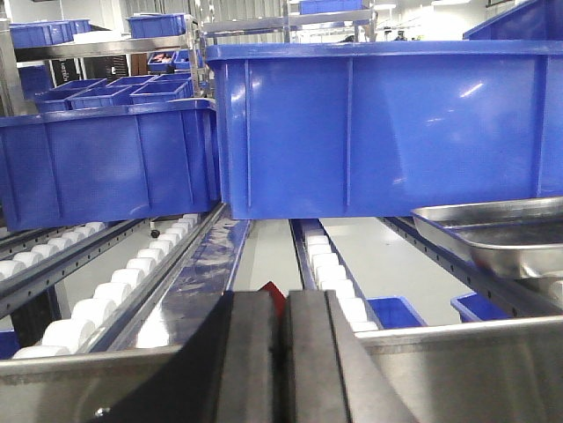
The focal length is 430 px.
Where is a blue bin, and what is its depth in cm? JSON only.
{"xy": [120, 162], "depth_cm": 64.5}
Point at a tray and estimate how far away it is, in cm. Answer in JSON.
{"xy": [511, 238], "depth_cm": 39.8}
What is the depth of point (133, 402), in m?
0.07
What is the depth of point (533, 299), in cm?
29.0
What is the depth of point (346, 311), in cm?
29.7
